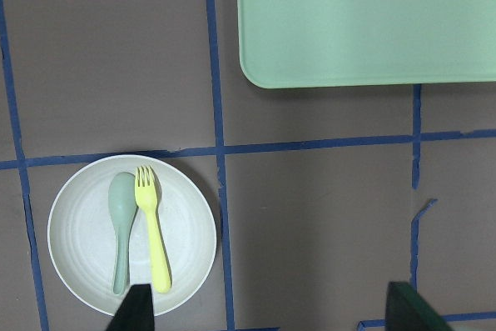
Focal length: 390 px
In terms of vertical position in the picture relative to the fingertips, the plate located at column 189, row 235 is further up.
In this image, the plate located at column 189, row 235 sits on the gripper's left.
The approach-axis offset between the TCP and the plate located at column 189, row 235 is 309 millimetres.
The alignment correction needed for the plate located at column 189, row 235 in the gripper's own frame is 82 millimetres to the left and 72 millimetres down.
